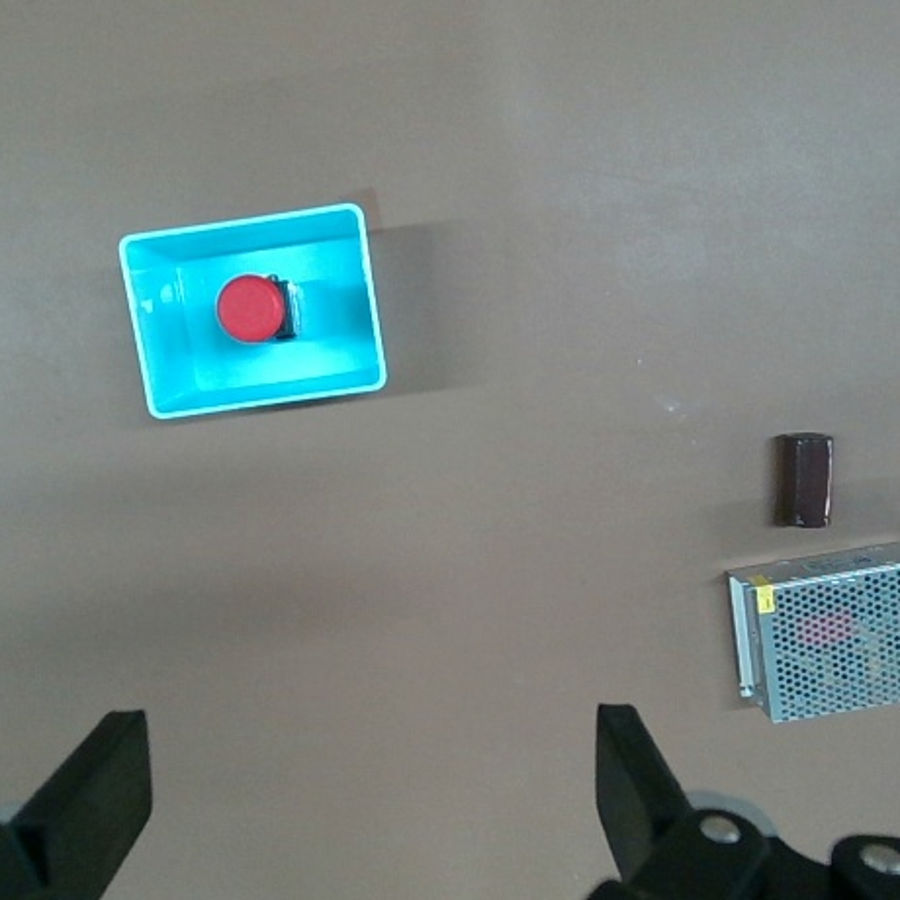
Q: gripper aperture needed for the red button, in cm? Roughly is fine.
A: approximately 4 cm
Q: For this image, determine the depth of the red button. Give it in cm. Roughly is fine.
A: approximately 43 cm
